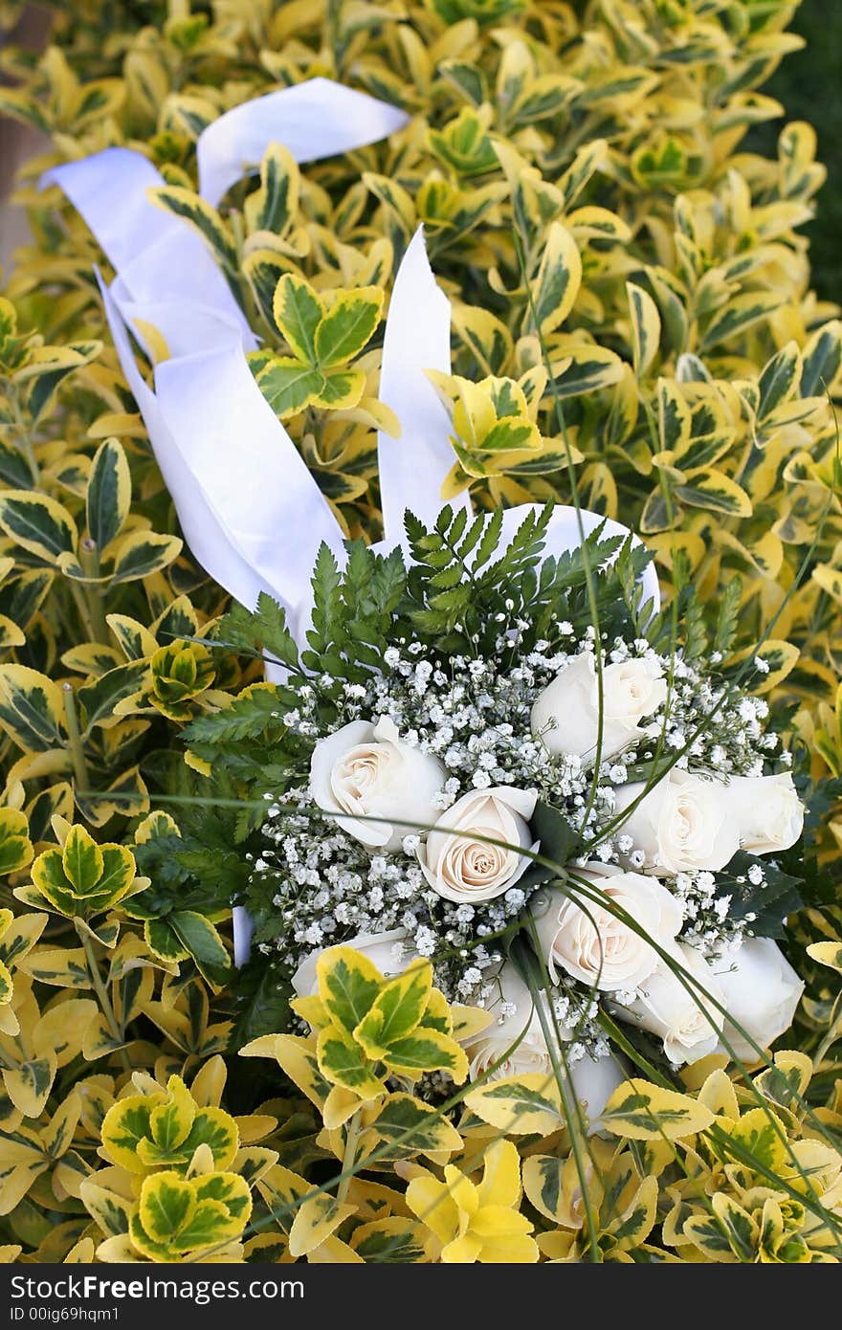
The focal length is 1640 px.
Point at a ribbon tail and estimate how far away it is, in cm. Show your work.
Position in the image: (415, 398)
Edge pixels: (405, 552), (418, 231)
Size in pixels = sqrt((418 - 405)**2 + (552 - 231)**2) = 321 px
Real size ~ 14.8 cm
Distance from the camera = focal length * real size / size in pixels = 1640 * 14.8 / 321 = 75.6 cm
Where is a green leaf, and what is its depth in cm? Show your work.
Position in the image: (556, 279)
Edge pixels: (545, 335), (565, 228)
Size in pixels = sqrt((565 - 545)**2 + (335 - 228)**2) = 109 px
Real size ~ 5.4 cm
Distance from the camera = focal length * real size / size in pixels = 1640 * 5.4 / 109 = 81.2 cm
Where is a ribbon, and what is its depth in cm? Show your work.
Position in the image: (218, 385)
Edge pixels: (198, 145), (245, 957)
Size in pixels = sqrt((245 - 198)**2 + (957 - 145)**2) = 813 px
Real size ~ 37.6 cm
Distance from the camera = focal length * real size / size in pixels = 1640 * 37.6 / 813 = 75.8 cm
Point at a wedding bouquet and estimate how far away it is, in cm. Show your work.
Position in the image: (517, 794)
Edge pixels: (234, 613), (798, 986)
Size in pixels = sqrt((798 - 234)**2 + (986 - 613)**2) = 676 px
Real size ~ 27.4 cm
Distance from the camera = focal length * real size / size in pixels = 1640 * 27.4 / 676 = 66.5 cm
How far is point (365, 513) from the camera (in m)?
0.825
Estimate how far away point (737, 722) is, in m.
0.696
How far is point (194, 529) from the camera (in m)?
0.766
